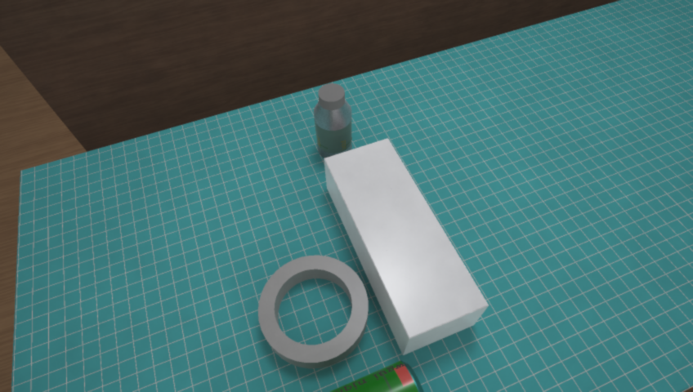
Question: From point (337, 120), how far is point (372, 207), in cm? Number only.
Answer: 11.9

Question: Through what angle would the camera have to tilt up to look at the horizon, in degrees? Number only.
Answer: 56

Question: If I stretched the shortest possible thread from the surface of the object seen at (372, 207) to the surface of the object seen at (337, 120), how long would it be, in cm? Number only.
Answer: 3.5

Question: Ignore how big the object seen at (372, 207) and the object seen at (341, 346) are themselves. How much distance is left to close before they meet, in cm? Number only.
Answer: 1.1

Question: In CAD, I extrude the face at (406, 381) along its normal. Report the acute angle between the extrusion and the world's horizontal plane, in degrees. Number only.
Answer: 78

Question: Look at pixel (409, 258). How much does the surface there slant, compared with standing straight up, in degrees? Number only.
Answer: 90

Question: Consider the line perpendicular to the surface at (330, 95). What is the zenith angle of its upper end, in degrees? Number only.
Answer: 0

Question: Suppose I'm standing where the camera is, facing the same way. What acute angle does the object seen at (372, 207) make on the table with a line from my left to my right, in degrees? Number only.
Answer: 68

